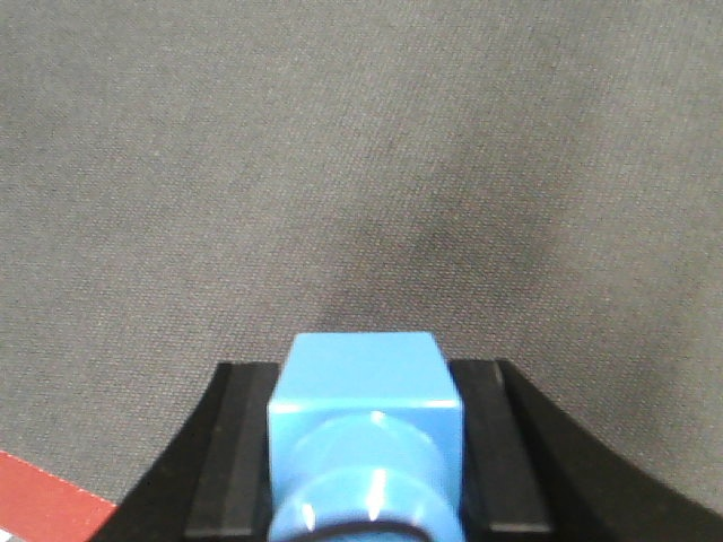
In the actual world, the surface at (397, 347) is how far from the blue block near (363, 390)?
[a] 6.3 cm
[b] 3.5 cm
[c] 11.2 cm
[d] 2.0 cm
d

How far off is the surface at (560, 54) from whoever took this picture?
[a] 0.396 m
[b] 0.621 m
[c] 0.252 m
c

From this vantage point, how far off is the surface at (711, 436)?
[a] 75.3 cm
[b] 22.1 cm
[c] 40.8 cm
b

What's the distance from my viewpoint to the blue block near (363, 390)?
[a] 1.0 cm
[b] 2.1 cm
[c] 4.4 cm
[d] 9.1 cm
d

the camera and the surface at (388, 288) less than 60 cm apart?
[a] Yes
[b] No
a

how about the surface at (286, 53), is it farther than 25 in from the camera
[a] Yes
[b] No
b

